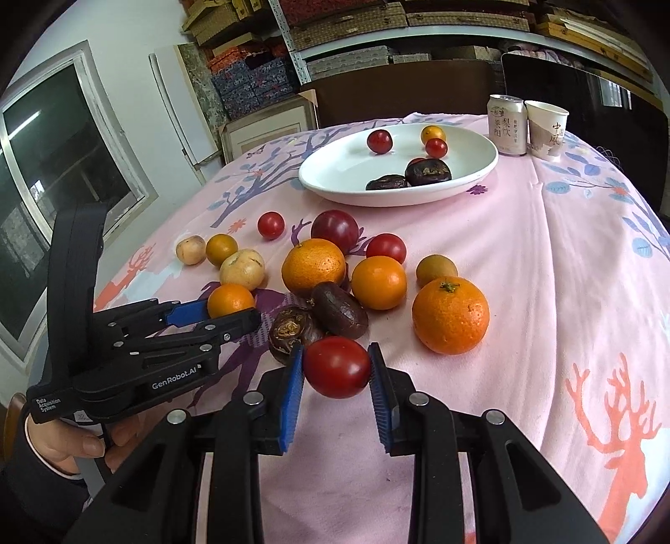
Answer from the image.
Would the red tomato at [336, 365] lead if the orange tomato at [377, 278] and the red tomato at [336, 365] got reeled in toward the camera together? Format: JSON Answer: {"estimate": "yes"}
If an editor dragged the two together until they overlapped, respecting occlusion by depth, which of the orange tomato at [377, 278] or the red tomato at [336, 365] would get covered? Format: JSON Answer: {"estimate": "the orange tomato"}
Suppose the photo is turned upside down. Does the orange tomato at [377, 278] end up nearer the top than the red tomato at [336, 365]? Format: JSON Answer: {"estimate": "no"}
